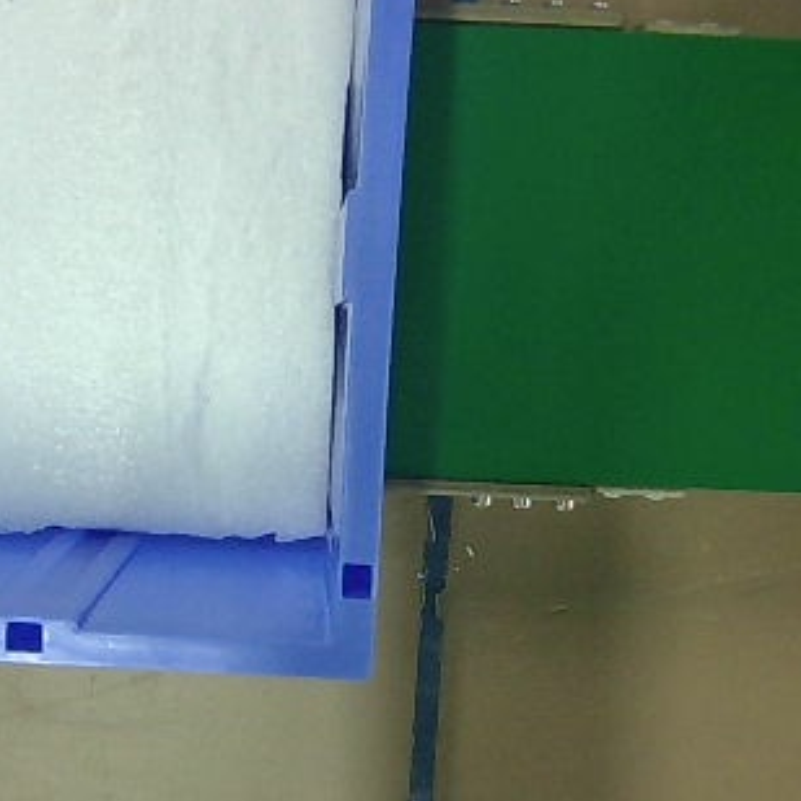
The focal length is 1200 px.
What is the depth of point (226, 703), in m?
0.493
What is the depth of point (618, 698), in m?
0.493
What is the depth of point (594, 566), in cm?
48.5
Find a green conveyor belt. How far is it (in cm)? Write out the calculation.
Location: (737, 263)
Opposite edges: (760, 489), (781, 41)
Apparent size = sqrt((781 - 760)^2 + (489 - 41)^2) = 448 px
Actual size: about 14.6 cm
Depth = focal length * actual size / apparent size = 1200 * 14.6 / 448 = 39.1 cm
